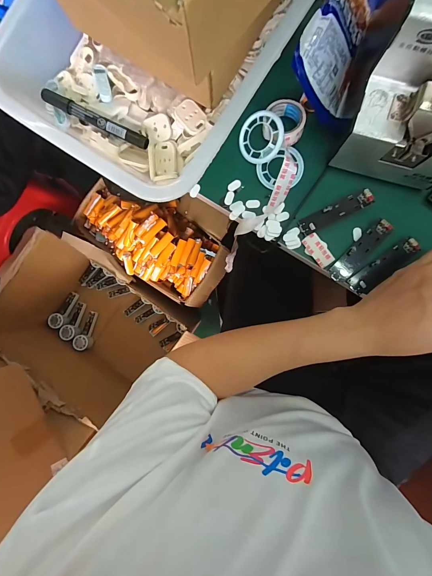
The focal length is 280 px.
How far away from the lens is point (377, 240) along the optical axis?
1.143 ft

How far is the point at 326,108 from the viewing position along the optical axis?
34.3 centimetres

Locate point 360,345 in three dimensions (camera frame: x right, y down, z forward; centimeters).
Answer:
(15.5, 6.3, 29.9)

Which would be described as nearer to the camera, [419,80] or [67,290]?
[419,80]

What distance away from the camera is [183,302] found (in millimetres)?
789

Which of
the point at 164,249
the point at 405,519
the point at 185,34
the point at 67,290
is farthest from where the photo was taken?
the point at 67,290

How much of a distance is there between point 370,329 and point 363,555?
0.181 metres

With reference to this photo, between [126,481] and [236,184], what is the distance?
0.330 metres

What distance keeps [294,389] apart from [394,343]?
1.132ft

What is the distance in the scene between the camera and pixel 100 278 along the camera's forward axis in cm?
108.1

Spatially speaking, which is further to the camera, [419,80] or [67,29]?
[67,29]

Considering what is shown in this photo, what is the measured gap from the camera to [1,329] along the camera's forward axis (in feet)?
2.807

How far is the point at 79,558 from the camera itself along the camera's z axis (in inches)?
5.95

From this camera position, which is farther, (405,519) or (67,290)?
(67,290)

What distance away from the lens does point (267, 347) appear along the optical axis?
33.7 cm

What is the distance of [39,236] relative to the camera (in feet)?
2.596

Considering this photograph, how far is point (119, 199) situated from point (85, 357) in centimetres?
62.7

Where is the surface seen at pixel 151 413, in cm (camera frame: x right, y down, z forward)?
(-6.2, 11.9, 26.5)

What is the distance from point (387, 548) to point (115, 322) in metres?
1.030

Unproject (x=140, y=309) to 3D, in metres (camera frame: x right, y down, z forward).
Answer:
(-0.292, 0.085, 1.079)

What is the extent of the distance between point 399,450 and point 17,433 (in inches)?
29.15

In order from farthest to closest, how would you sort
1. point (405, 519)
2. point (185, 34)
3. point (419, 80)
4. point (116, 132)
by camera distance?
point (116, 132), point (419, 80), point (405, 519), point (185, 34)

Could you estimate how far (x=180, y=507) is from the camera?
0.184m
